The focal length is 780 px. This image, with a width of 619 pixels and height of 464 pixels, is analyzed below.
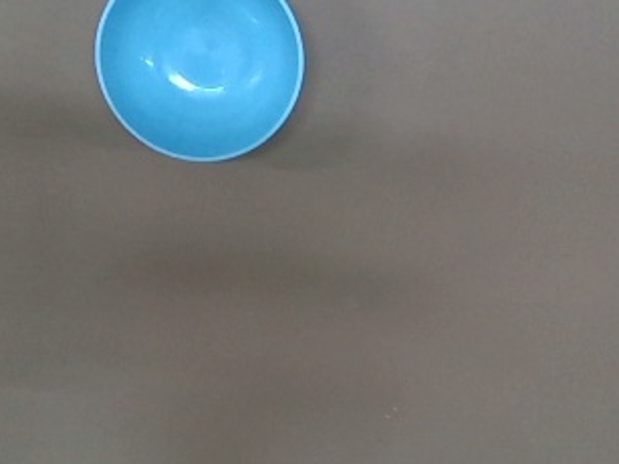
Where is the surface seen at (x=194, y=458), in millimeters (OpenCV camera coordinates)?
(-97, 191, 666)

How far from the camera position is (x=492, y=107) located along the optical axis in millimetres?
570

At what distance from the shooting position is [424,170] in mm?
585

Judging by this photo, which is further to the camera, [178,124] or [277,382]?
[277,382]

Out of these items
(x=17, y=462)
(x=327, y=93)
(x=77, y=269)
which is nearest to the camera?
(x=327, y=93)

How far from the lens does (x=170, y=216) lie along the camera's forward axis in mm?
594

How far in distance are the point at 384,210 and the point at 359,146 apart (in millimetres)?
54

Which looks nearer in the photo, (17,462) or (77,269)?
(77,269)

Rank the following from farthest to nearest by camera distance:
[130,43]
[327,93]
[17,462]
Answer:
[17,462] > [327,93] > [130,43]

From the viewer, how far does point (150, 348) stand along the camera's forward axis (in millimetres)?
631

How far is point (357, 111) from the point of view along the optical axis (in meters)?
0.570

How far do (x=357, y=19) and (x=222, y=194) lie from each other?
16.3cm

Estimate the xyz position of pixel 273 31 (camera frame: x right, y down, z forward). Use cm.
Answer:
(-2.5, -13.6, 52.6)

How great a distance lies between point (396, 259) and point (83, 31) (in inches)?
11.27

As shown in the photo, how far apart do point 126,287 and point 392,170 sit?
0.740ft

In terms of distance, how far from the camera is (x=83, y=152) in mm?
576

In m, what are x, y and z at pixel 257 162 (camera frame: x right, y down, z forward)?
(-0.039, -0.052, 0.581)

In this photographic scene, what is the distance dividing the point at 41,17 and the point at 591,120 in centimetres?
40.4

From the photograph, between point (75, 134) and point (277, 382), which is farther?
point (277, 382)

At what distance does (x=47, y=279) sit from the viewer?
0.609 m

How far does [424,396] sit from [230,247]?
0.669 ft

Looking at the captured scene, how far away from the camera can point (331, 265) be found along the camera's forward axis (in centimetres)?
61.0

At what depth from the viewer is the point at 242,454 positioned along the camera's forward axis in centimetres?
66.6
